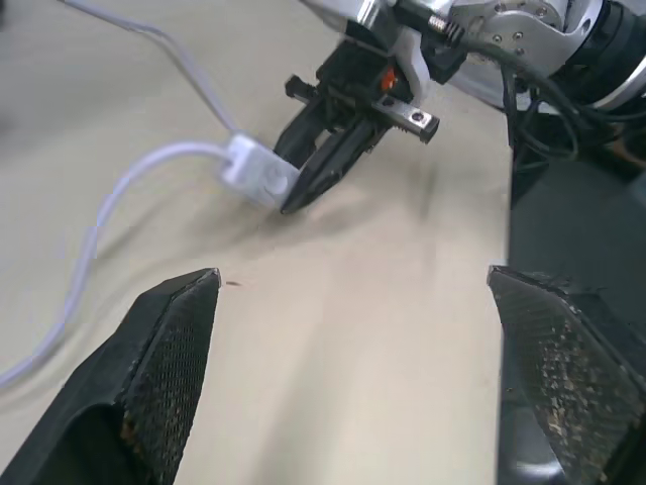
the spot at (521,52) depth (from camera)	0.25 m
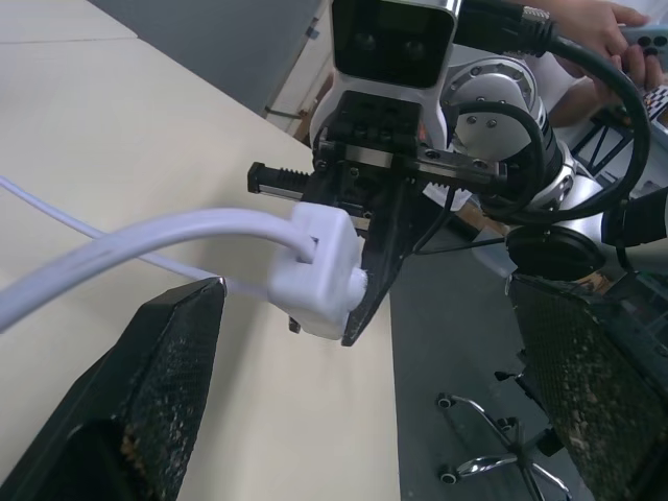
the spot at (174,206) depth (from camera)	0.30 m
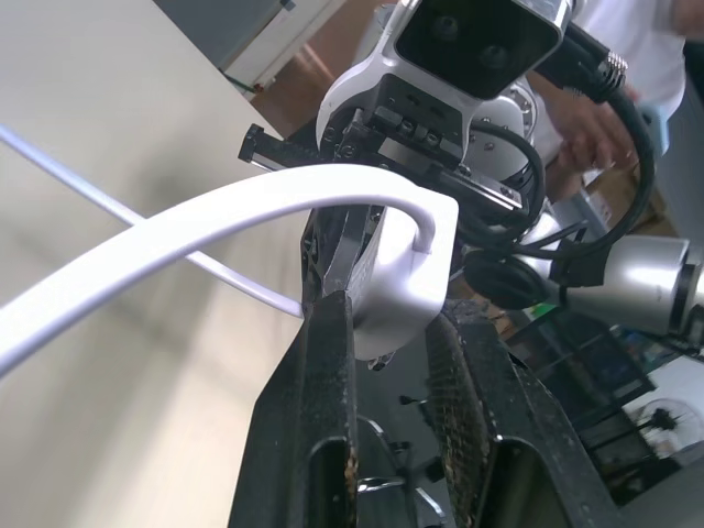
the spot at (436,53) depth (from camera)	0.14 m
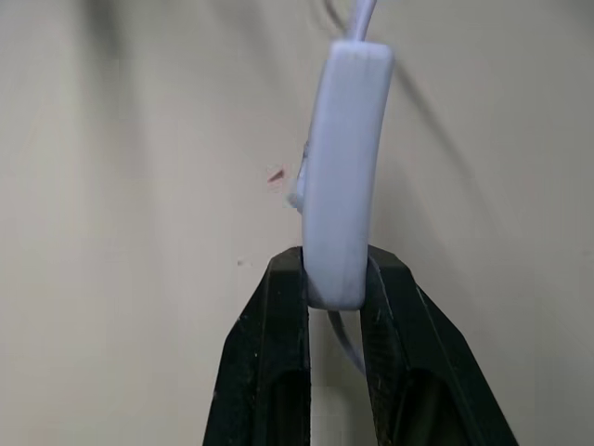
the spot at (367,285) depth (from camera)	0.08 m
